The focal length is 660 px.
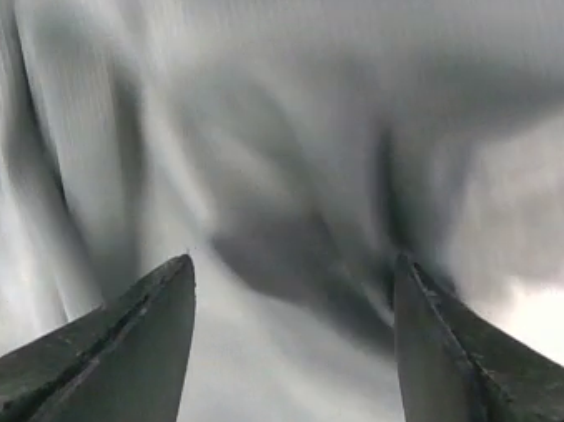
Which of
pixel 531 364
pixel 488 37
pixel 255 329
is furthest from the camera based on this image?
pixel 255 329

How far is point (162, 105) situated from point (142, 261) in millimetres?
47

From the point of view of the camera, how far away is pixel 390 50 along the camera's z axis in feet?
0.420

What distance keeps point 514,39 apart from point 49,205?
12.0cm

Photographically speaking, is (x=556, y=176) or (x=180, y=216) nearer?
(x=556, y=176)

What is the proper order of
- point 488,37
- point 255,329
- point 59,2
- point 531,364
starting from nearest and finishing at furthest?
point 531,364
point 488,37
point 59,2
point 255,329

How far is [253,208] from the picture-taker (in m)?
0.153

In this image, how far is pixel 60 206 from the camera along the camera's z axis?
0.172 m

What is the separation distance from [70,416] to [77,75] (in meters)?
0.093

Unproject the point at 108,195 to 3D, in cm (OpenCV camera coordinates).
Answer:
(-4.3, -0.4, 16.7)

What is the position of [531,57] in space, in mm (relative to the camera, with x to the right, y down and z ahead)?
(47, -29, 121)

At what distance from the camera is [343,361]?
0.550ft

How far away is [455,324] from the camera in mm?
101

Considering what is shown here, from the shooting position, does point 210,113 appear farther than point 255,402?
No

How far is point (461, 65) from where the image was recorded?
0.412 ft

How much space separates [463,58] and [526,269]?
51mm

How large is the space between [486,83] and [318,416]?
104 mm

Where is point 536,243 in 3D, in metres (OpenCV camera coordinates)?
(0.056, 0.007, 0.141)

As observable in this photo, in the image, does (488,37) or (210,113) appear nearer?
(488,37)

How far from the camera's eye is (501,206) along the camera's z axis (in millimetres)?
139

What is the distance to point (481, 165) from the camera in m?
0.136

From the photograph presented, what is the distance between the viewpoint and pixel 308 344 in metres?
0.169

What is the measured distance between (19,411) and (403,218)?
9.7 centimetres
